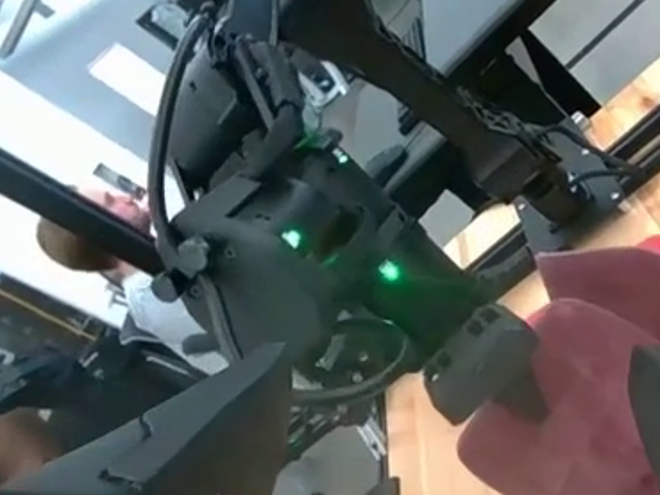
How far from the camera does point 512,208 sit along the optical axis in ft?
2.621

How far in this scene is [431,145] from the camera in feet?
3.291

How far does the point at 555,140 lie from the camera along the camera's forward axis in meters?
0.688

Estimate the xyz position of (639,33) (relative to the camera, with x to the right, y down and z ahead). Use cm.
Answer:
(129.0, -89.9, 229.0)

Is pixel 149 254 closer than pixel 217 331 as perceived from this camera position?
No

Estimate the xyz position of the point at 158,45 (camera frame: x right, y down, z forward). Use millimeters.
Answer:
(-1466, -1760, 5367)

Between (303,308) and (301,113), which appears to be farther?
(301,113)

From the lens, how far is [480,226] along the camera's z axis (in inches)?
33.27

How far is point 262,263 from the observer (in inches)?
9.37

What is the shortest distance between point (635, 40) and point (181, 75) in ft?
8.313

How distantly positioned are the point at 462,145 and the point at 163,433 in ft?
1.815

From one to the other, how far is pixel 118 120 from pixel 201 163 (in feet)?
17.831

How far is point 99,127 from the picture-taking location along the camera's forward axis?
5.314 metres

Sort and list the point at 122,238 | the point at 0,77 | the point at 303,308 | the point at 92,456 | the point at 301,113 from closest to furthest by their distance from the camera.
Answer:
the point at 92,456
the point at 303,308
the point at 301,113
the point at 122,238
the point at 0,77

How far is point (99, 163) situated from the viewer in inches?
210.00

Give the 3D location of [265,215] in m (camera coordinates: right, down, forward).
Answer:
(-0.025, -0.013, 0.245)

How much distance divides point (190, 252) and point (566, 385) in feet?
0.762

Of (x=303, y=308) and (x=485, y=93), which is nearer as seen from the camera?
(x=303, y=308)

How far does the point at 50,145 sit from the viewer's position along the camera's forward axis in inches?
204.89

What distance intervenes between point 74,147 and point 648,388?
567.2 centimetres

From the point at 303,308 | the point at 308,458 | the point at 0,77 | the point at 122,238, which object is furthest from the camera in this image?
the point at 0,77

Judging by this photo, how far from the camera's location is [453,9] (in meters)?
1.019

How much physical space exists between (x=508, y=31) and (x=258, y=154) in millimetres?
734
